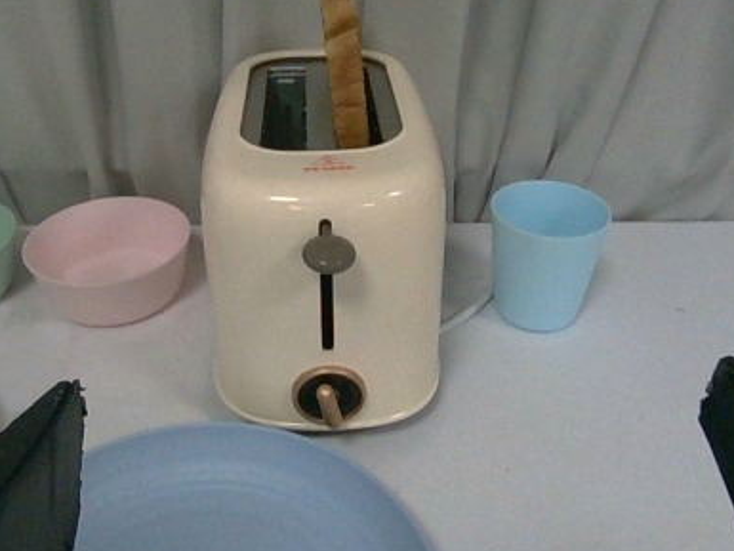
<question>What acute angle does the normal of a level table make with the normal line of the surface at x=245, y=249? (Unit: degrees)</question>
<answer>85°.</answer>
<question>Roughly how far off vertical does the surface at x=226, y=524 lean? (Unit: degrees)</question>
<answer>87°.</answer>
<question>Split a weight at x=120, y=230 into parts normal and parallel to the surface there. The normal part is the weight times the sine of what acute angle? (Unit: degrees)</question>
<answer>20°.</answer>
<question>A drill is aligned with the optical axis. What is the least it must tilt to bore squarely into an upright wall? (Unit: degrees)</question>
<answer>35°.</answer>
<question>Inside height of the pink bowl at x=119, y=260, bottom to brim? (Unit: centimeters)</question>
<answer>4.4 centimetres.</answer>
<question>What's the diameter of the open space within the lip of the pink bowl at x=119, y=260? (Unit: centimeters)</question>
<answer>11.2 centimetres.</answer>
